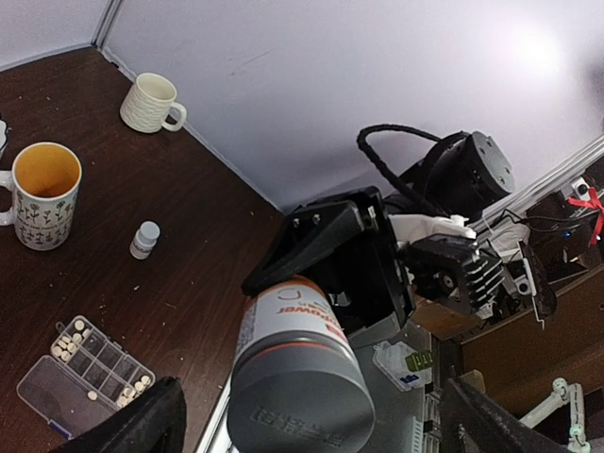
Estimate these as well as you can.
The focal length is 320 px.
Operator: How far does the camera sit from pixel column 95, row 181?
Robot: 432mm
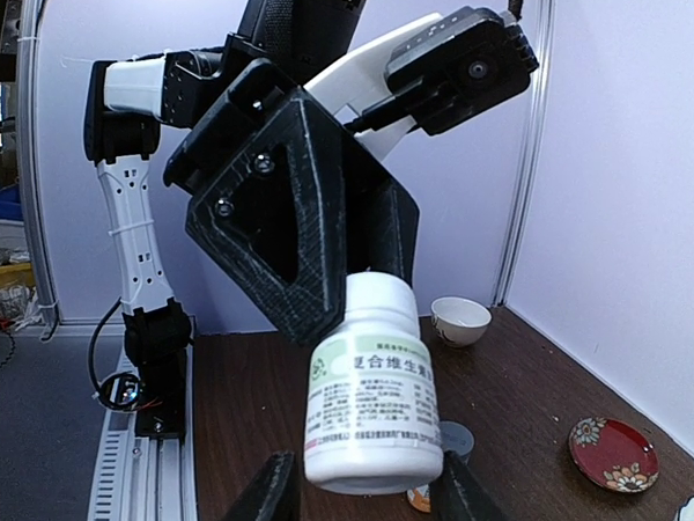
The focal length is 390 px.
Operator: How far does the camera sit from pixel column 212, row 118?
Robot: 134mm
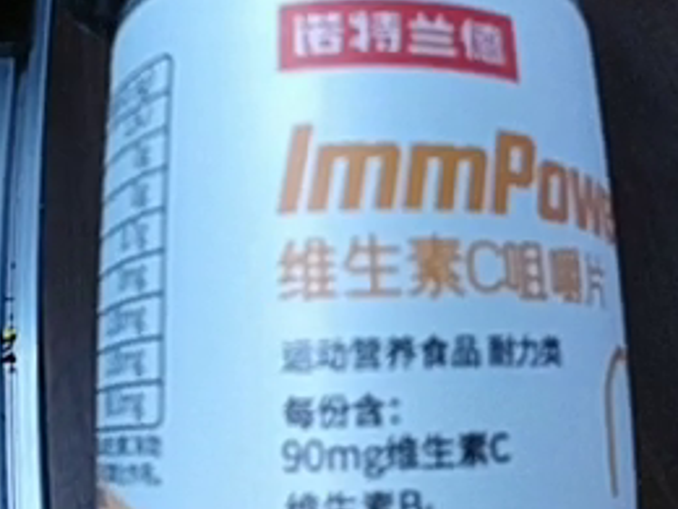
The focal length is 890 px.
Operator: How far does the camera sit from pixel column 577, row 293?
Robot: 71mm
